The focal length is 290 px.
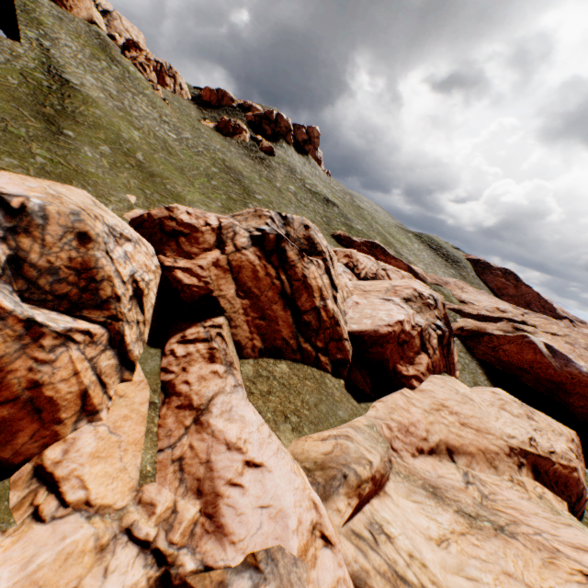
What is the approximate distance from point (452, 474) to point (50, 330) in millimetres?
20481

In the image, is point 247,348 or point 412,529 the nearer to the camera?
point 412,529

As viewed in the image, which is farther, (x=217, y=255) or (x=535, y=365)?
(x=535, y=365)

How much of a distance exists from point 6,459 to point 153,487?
4485 millimetres

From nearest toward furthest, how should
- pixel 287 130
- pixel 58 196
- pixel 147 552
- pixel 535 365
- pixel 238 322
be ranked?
pixel 147 552
pixel 58 196
pixel 238 322
pixel 535 365
pixel 287 130

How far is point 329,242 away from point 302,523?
37.6m

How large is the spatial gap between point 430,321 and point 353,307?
7068mm

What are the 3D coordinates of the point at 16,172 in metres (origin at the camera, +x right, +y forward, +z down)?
(-18.09, 19.20, -7.95)

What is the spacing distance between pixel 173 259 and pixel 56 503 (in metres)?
12.0

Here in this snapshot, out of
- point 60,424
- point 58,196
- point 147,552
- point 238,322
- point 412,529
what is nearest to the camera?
point 147,552

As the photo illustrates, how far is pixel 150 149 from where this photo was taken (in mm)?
32562

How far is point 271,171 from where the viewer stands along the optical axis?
2104 inches

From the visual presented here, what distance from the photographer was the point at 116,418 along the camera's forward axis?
11.5m

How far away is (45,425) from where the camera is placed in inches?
377

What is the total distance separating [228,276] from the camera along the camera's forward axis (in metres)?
17.9

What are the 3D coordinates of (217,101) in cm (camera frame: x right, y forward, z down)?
(-1672, 6406, -4194)

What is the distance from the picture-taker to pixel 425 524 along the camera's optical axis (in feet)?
43.1

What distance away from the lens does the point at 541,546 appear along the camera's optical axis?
12.8 metres

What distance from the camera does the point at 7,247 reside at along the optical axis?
31.9 ft

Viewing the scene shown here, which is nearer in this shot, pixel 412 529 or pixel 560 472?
pixel 412 529

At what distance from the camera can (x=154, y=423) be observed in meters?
12.5

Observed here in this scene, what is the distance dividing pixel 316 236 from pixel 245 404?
14.9 meters

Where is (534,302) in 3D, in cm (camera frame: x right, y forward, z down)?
(5894, 7212, 214)
